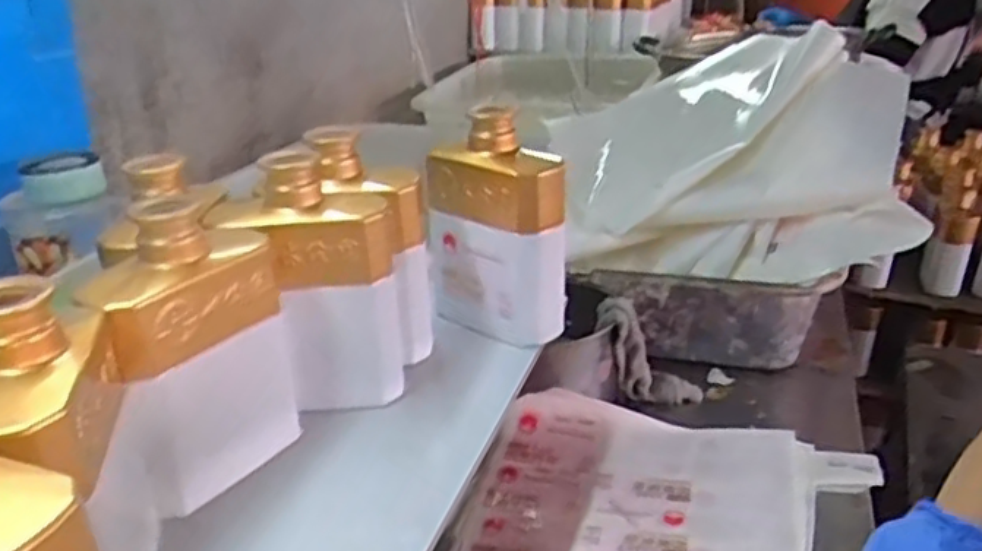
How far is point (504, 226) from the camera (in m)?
0.609
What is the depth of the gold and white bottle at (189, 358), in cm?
48.9
